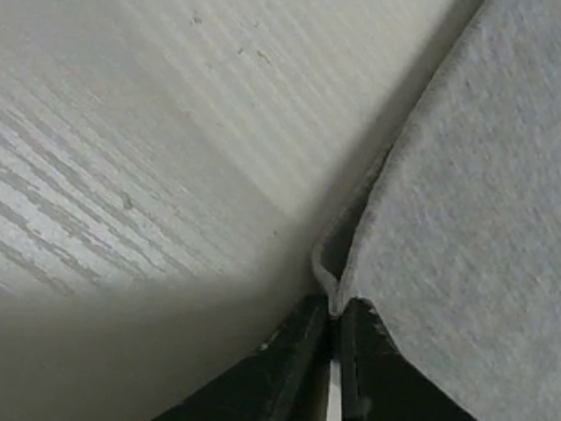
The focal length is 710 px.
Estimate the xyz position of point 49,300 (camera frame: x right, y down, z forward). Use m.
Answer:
(-0.037, 0.015, 0.117)

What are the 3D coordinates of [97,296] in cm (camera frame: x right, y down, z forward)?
(-3.1, 1.5, 12.2)

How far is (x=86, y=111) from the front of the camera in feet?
0.391

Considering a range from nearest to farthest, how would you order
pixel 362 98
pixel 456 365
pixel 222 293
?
pixel 222 293
pixel 362 98
pixel 456 365

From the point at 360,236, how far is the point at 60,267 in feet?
0.211

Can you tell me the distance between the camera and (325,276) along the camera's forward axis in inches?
5.98

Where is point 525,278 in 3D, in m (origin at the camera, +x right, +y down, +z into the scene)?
(0.073, 0.020, 0.203)

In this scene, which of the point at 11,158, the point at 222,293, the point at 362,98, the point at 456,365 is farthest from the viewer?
the point at 456,365

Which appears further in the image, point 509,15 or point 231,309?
point 509,15

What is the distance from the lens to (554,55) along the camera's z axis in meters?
0.204

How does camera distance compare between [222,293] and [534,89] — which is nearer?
[222,293]

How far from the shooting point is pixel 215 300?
0.138 metres

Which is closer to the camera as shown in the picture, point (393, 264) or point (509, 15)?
point (393, 264)

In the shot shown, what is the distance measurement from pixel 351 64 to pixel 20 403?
0.311ft

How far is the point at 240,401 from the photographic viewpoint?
3.54 inches

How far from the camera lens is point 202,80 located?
0.133 m

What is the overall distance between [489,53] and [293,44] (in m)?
0.064

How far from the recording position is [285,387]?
3.83 inches

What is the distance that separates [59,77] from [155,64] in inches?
0.68

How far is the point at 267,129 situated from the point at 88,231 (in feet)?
0.138

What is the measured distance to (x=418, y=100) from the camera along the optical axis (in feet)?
0.566

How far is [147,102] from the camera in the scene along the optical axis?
0.413 feet

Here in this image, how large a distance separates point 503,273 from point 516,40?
0.213ft
